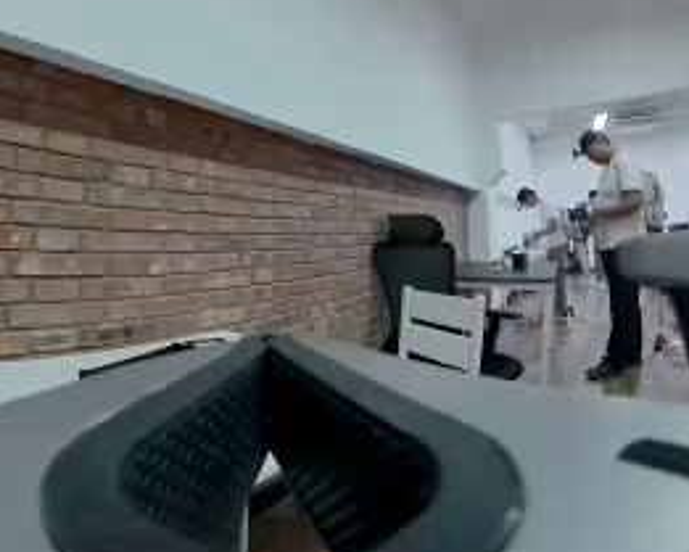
Input: Is pixel x=381, y=209 more than 4.5 meters from where the picture was taken?
Output: No.
Input: How far into the scene is pixel x=260, y=43, counting from the camera? A rough figure will do. Tell me briefly.
Output: That's 1.1 meters.
Input: Does pixel x=360, y=310 sit beyond the 3 meters mark from the camera?
Output: No.
Input: Which of pixel x=394, y=334 or pixel x=328, y=260 is the shorter distance from the camera? Tell me briefly.
Output: Pixel x=328, y=260 is the nearer one.
Input: Tell me if pixel x=149, y=9 is farther away than pixel x=170, y=236.
Output: No.
Input: Roughly how far is pixel x=328, y=260 from pixel x=360, y=310 in the actual scene? A rough figure will do. Tell me briefly.
Output: 0.4 meters
